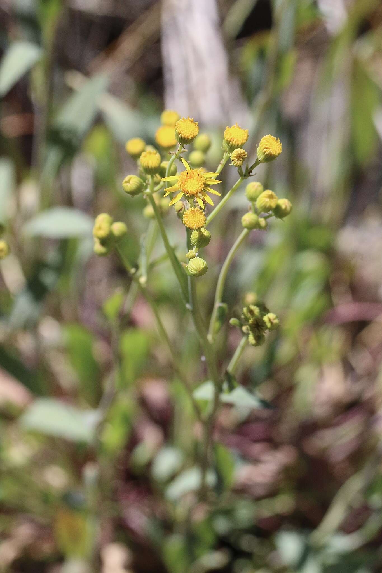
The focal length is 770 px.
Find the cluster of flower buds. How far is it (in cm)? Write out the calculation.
Position in the image: (256, 323)
Opposite edges: (232, 325), (278, 320)
Apparent size = sqrt((278 - 232)^2 + (325 - 320)^2) = 46 px
Real size: about 1.6 cm
Distance = focal length * real size / apparent size = 770 * 1.6 / 46 = 26.8 cm
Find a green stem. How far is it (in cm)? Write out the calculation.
Position in the image: (223, 280)
Opposite edges: (209, 340), (244, 229)
Apparent size = sqrt((244 - 209)^2 + (340 - 229)^2) = 116 px
Real size: about 4.0 cm
Distance = focal length * real size / apparent size = 770 * 4.0 / 116 = 26.6 cm
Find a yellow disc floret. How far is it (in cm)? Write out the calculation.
Position in the image: (192, 185)
Opposite edges: (162, 180), (220, 182)
Apparent size = sqrt((220 - 162)^2 + (182 - 180)^2) = 58 px
Real size: about 1.9 cm
Distance = focal length * real size / apparent size = 770 * 1.9 / 58 = 25.2 cm
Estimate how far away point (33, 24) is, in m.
0.386
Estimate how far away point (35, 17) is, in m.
0.387
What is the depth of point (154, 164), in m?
0.257
